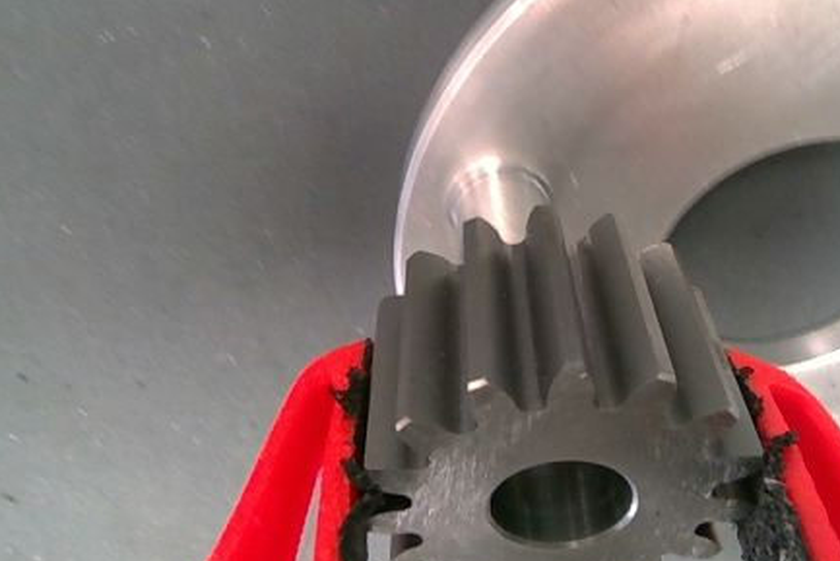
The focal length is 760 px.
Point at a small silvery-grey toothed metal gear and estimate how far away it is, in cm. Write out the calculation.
Location: (561, 429)
Endpoints: (367, 437), (732, 372)
Apparent span = sqrt((732 - 367)^2 + (437 - 372)^2) = 371 px
Real span ≈ 3.7 cm
Depth = focal length * real span / apparent span = 760 * 3.7 / 371 = 7.6 cm
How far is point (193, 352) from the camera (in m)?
0.142
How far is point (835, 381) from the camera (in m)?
0.146
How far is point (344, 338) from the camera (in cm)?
14.1
